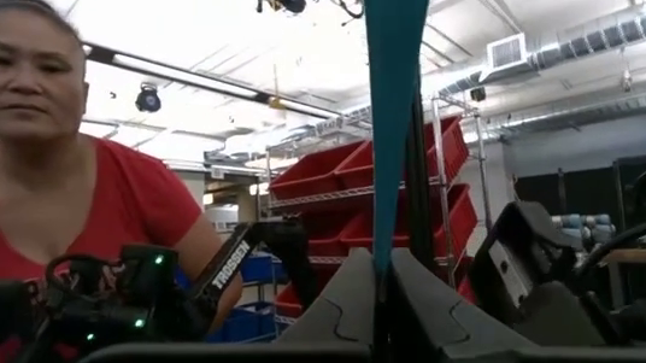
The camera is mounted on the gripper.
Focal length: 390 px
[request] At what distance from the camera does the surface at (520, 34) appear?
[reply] 4.13 m
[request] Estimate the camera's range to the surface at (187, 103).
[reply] 5.03 m
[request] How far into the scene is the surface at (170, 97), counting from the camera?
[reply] 4.90 m
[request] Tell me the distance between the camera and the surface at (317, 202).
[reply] 2.18 m
